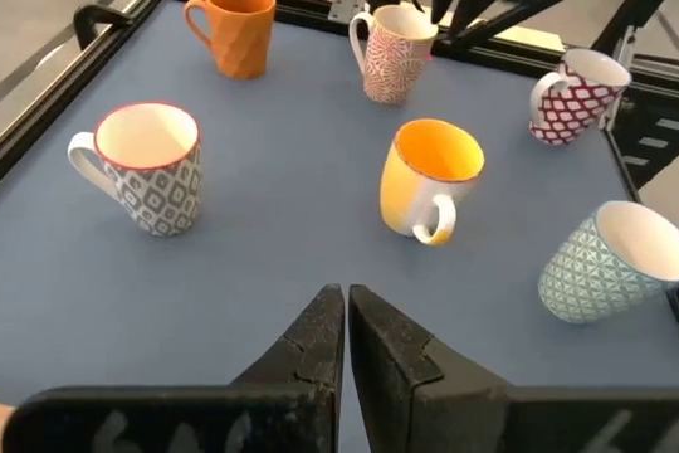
Is a small cleared corner of the counter enough for the handle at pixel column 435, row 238 if it's enough for the close blue-rimmed white ceramic mug at pixel column 586, row 271?
yes
If you kept only the pixel columns with index above width / 2, would the orange-patterned mug at pixel column 231, row 39 still be visible?
no
If the picture were flipped upside down, would the orange-patterned mug at pixel column 231, row 39 be below the yellow-lined mug at pixel column 435, row 157?
yes
To push the yellow-lined mug at pixel column 435, row 157 away from the orange-patterned mug at pixel column 231, row 39, which side of the yellow-lined mug at pixel column 435, row 157 does my hand go on, right or left, from the camera's view?
left
Which would be more likely to stick out past the edges of a small coaster if placed on it, the yellow-lined mug at pixel column 435, row 157 or the handle?
the yellow-lined mug
If the close blue-rimmed white ceramic mug at pixel column 586, row 271 and the handle traded places, would the handle end up to the left or right of the close blue-rimmed white ceramic mug at pixel column 586, row 271?
right
